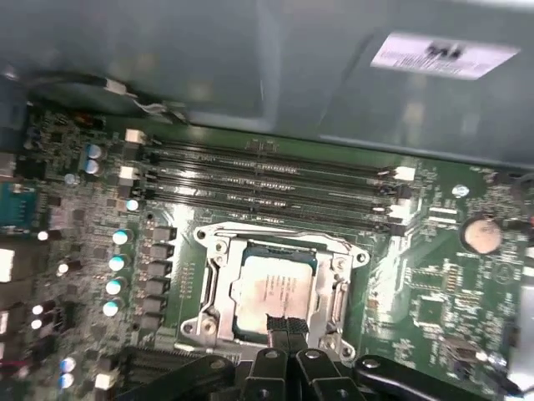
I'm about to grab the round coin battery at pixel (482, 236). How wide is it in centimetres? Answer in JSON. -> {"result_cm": 2.2}
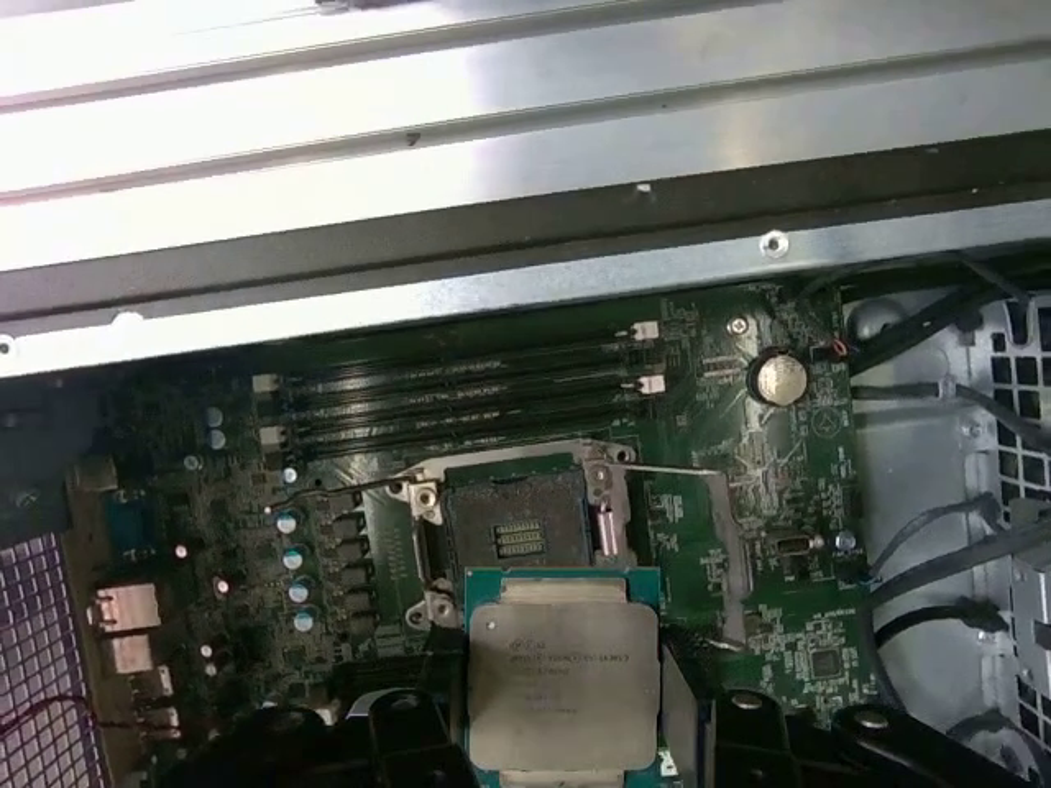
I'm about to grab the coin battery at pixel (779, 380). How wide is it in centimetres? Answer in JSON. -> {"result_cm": 2.4}
